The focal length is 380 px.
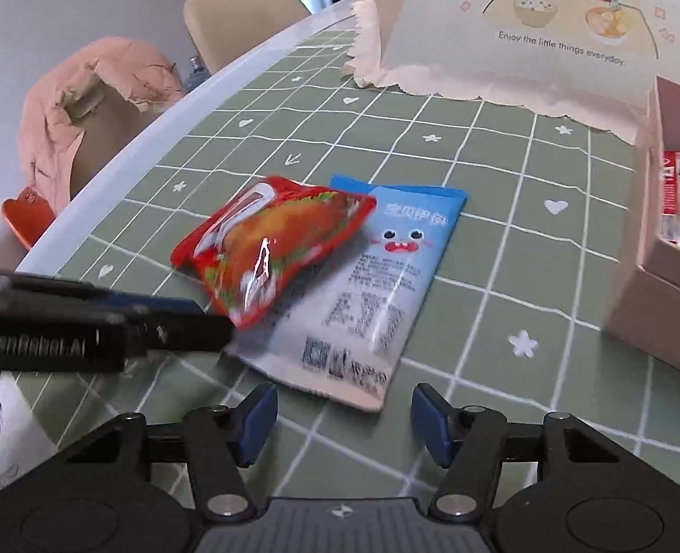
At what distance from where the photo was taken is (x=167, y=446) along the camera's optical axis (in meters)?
0.081

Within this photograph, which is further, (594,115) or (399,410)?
(594,115)

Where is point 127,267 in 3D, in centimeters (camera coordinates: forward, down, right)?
(26.4, -0.8, -16.1)

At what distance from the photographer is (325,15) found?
23.66 inches

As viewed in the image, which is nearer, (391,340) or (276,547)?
(276,547)

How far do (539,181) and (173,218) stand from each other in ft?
0.885

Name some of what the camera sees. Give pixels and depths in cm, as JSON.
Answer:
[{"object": "red packet", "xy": [276, 244], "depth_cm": 18.8}, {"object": "white food cover", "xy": [536, 15], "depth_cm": 25.7}, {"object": "pink box", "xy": [671, 306], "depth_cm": 11.8}, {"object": "blue packet", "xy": [369, 286], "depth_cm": 18.5}]

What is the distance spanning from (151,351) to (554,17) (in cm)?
38.4

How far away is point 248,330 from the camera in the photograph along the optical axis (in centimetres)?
18.4

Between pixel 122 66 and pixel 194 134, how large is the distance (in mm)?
703

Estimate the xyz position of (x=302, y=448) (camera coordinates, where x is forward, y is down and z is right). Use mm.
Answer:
(160, 76, -17)

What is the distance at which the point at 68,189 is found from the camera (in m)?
0.776

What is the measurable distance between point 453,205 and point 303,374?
0.126m

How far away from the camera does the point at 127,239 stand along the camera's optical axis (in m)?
0.288

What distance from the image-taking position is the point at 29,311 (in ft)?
0.285

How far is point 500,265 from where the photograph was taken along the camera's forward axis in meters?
0.196

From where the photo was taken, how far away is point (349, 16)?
0.563 m

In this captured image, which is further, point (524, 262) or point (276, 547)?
point (524, 262)
